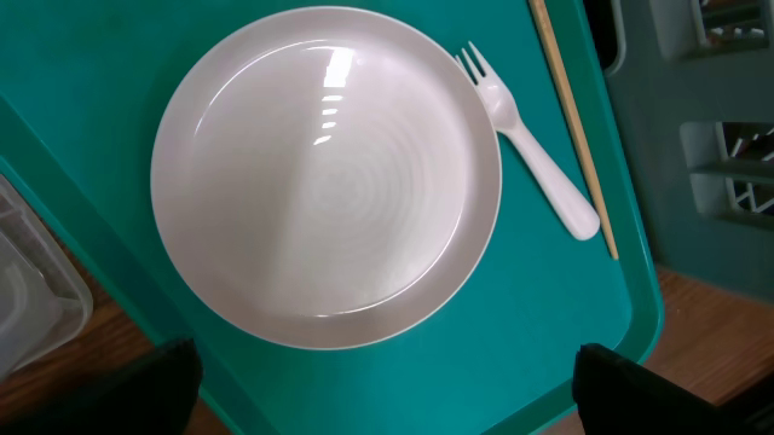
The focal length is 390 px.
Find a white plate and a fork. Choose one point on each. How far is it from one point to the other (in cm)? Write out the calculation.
White plate: pixel (327, 168), depth ≈ 22.3 cm
Fork: pixel (569, 201), depth ≈ 25.8 cm
Difference in the image plane ≈ 15.4 cm
Depth difference = 25.8 − 22.3 = 3.5 cm
Total distance = √(difference in the image plane² + depth difference²) = √(15.4² + 3.5²) = 15.8 cm
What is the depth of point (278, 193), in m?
0.22
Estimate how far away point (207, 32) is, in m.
0.20
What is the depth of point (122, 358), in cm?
23.2
